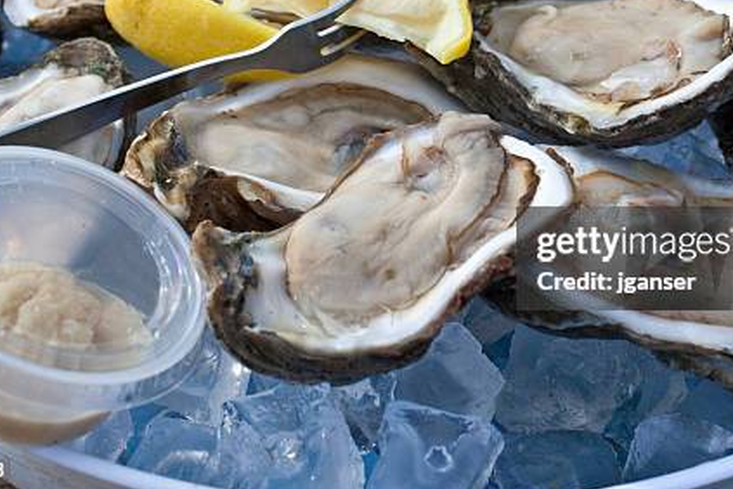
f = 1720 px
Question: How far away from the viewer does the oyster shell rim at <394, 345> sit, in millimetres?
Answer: Looks like 327 millimetres.

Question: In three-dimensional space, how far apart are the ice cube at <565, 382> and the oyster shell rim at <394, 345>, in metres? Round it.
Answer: Close to 0.05 metres.

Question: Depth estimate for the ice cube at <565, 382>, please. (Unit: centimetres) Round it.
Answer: It's roughly 37 centimetres from the lens.

